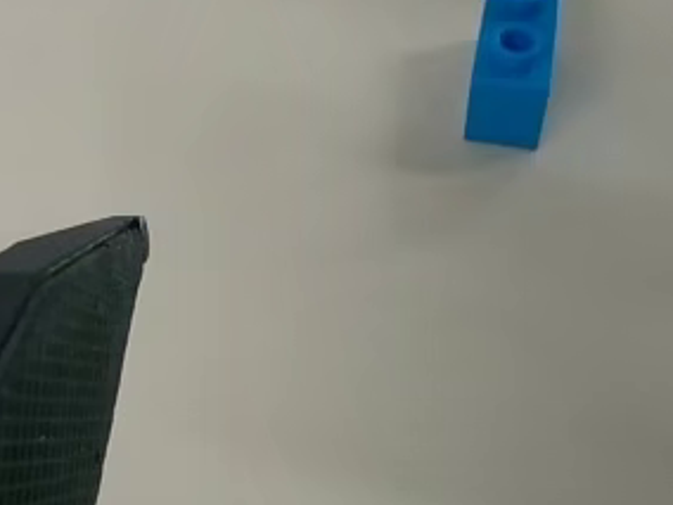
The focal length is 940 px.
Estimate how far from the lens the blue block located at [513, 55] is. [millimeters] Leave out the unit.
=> 177
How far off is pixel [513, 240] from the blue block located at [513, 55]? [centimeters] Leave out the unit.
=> 4
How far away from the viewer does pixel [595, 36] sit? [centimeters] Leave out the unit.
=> 20
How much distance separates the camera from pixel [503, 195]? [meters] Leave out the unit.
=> 0.18
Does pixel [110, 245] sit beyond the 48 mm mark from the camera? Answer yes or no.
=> Yes.
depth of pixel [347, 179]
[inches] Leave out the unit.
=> 7
